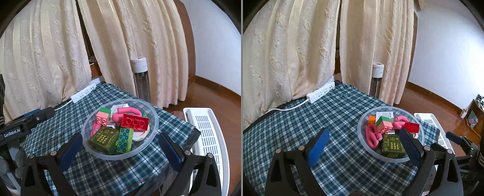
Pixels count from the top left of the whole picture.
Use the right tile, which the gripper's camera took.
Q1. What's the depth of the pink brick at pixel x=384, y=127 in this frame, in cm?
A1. 23.7 centimetres.

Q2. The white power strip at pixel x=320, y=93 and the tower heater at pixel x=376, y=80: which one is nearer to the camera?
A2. The white power strip.

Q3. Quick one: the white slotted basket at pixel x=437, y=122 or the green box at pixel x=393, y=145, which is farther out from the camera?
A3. The white slotted basket.

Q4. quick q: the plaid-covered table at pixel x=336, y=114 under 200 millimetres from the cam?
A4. No.

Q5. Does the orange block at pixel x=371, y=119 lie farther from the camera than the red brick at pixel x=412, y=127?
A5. Yes.

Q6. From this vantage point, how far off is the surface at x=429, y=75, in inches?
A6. 74.7 inches.

